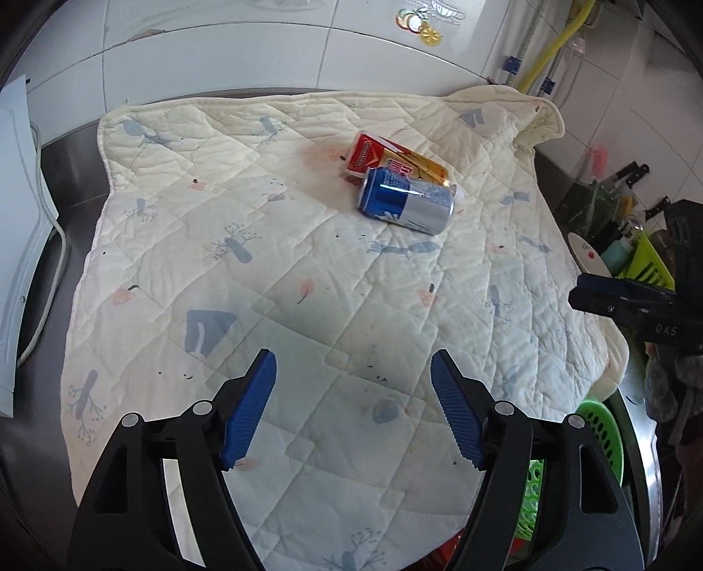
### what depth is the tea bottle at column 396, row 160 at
~331 mm

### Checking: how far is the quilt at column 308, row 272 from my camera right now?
~258 mm

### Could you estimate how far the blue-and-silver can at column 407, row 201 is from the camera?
~298 mm

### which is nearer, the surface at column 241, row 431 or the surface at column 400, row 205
the surface at column 241, row 431

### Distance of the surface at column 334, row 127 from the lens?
~363 mm

